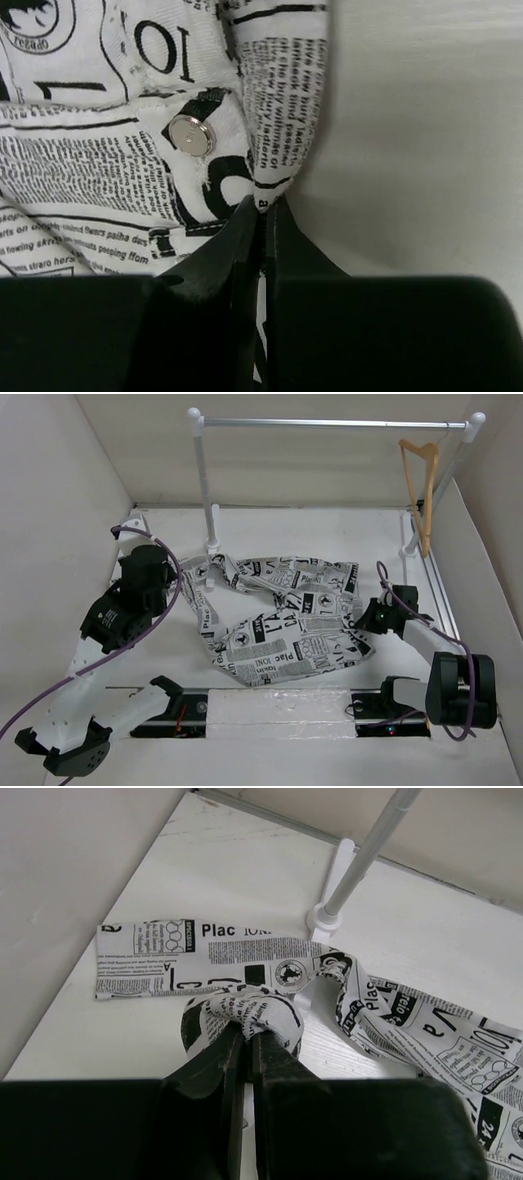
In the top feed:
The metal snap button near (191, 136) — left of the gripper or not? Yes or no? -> yes
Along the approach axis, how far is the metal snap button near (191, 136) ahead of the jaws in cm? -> 1.8 centimetres
